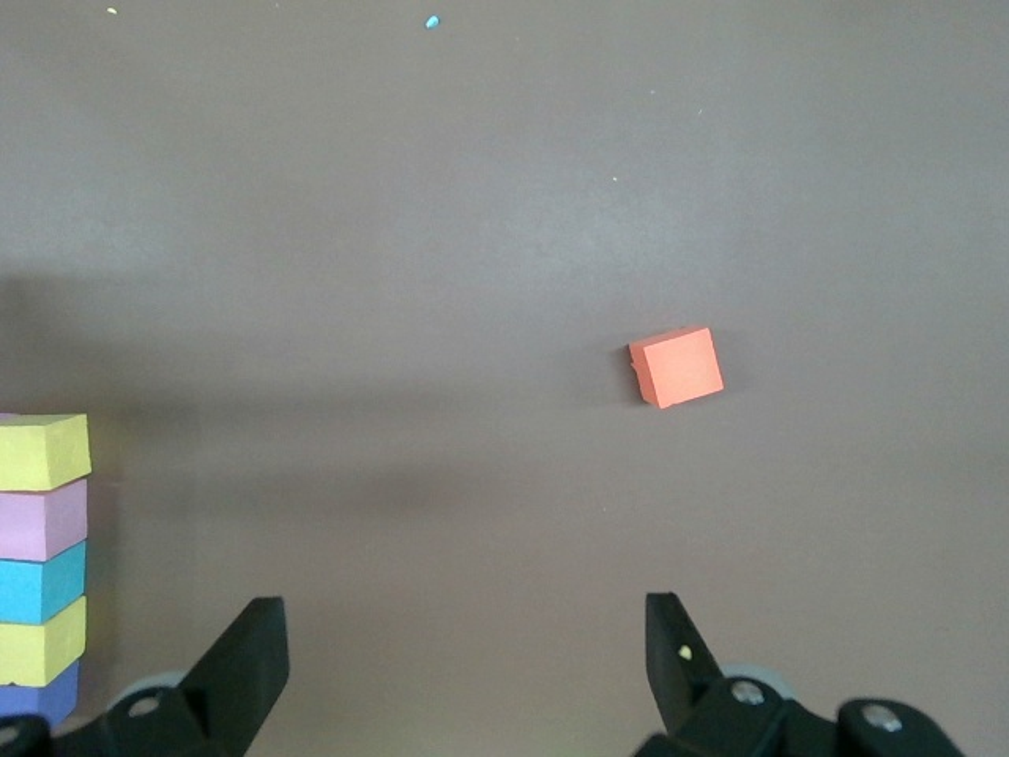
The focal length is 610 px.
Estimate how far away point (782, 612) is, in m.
0.64
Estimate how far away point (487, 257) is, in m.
0.59
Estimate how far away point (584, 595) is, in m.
0.64
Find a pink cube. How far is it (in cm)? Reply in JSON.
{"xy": [43, 524], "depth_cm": 55.4}
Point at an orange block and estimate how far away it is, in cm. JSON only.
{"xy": [673, 363], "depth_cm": 54.6}
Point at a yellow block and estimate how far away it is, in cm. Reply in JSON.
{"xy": [43, 448], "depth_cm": 54.1}
